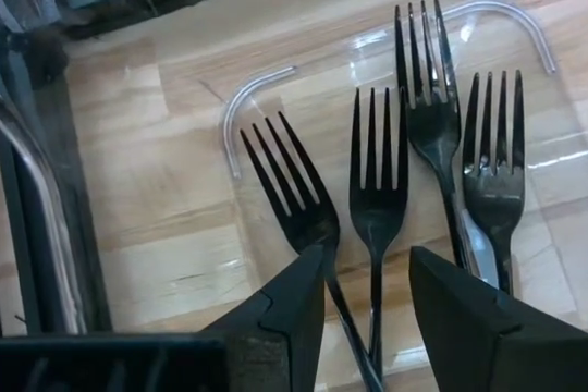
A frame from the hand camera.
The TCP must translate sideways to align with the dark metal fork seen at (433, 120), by 29 mm right.
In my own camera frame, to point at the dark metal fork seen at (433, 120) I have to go up.
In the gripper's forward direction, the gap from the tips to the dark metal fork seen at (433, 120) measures 49 mm.
